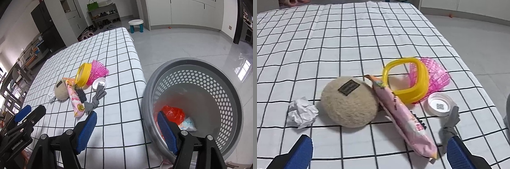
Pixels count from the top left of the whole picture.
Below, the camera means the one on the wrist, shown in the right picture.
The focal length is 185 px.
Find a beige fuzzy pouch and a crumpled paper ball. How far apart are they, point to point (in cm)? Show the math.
Beige fuzzy pouch: pixel (350, 106), depth ≈ 21.3 cm
Crumpled paper ball: pixel (302, 112), depth ≈ 21.5 cm
Offset across the image ≈ 6.3 cm
Depth offset = 21.5 - 21.3 = 0.2 cm
Straight-line distance = √(offset across the image² + depth offset²) = √(6.3² + 0.2²) = 6.3 cm
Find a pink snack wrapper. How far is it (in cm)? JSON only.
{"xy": [404, 122], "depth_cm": 20.4}
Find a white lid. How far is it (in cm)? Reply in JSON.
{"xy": [439, 104], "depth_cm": 26.9}
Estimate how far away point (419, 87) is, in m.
0.240
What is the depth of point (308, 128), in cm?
22.3
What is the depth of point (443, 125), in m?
0.242
